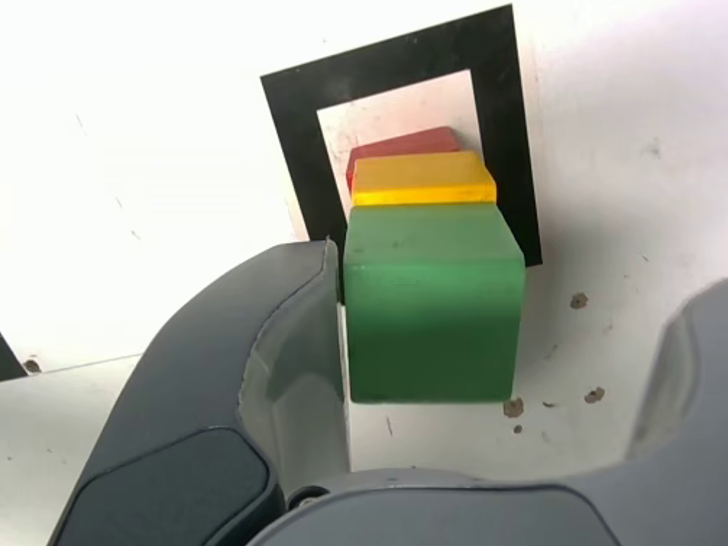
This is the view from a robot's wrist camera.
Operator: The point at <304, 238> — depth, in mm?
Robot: Relative to the camera, the point at <304, 238> sits at a depth of 252 millimetres.
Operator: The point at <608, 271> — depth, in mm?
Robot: Relative to the camera, the point at <608, 271> sits at a depth of 256 millimetres.
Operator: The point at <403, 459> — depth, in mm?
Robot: Relative to the camera, the point at <403, 459> sits at a depth of 306 millimetres.
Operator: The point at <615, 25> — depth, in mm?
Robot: Relative to the camera, the point at <615, 25> sits at a depth of 214 millimetres.
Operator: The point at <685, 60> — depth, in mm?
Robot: Relative to the camera, the point at <685, 60> sits at a depth of 219 millimetres.
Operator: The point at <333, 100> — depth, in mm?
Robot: Relative to the camera, the point at <333, 100> sits at a depth of 226 millimetres.
